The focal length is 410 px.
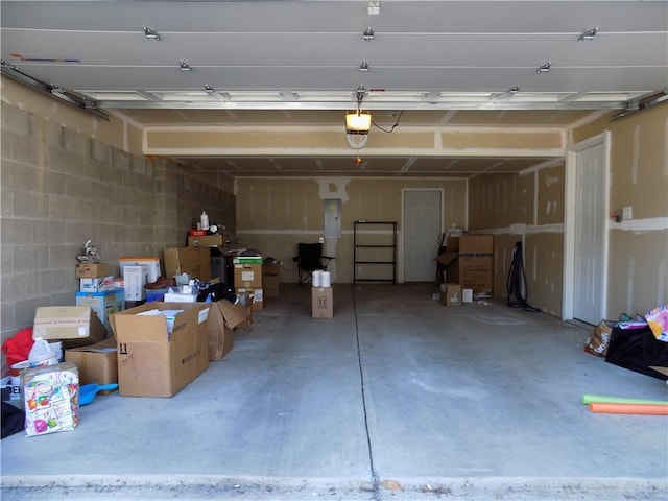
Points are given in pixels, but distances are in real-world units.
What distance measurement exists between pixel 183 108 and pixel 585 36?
3.35m

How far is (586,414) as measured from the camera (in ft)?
8.27

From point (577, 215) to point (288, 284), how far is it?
19.1ft

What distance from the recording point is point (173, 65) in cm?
304

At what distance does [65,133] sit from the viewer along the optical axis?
3.66 meters

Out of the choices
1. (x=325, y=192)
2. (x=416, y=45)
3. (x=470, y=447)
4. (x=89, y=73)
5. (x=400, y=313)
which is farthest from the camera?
(x=325, y=192)

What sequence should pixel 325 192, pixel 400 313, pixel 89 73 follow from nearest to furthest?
pixel 89 73, pixel 400 313, pixel 325 192

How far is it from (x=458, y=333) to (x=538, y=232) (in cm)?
242

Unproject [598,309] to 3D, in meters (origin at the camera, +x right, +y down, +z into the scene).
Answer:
(3.00, 0.67, 4.62)

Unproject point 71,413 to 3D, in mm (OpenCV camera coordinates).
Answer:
(-1484, 923, 2307)

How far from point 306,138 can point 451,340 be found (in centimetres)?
302

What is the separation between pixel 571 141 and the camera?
5.11 m

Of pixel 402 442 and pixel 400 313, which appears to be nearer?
pixel 402 442

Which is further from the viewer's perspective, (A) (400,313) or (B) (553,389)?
(A) (400,313)

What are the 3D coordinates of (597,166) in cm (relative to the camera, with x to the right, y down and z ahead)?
(301, -96, 466)

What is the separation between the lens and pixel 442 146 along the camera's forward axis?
5.24m

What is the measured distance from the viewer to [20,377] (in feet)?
8.07

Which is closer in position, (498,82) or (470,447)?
(470,447)

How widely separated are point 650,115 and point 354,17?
10.4 feet

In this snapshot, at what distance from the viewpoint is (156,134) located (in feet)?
17.1

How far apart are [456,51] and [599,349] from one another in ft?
9.55

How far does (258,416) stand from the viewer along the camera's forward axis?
2.49m

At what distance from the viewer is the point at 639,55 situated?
9.28 feet
